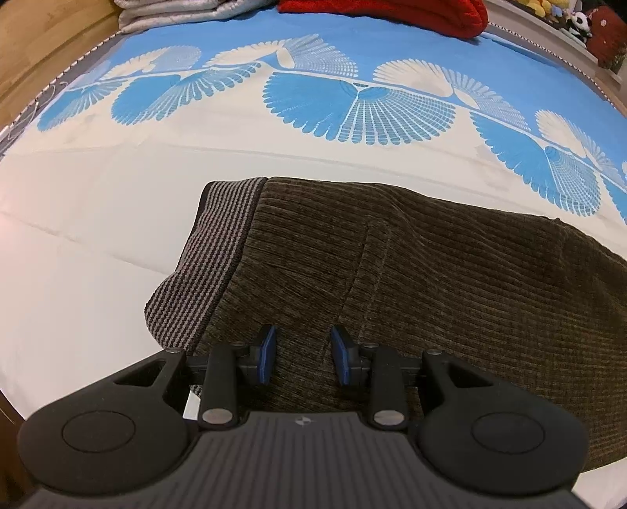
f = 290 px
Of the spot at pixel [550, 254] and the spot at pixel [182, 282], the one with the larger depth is the spot at pixel [550, 254].
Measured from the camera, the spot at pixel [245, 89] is 0.349 m away.
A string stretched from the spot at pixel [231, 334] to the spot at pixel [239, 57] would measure 0.486 m.
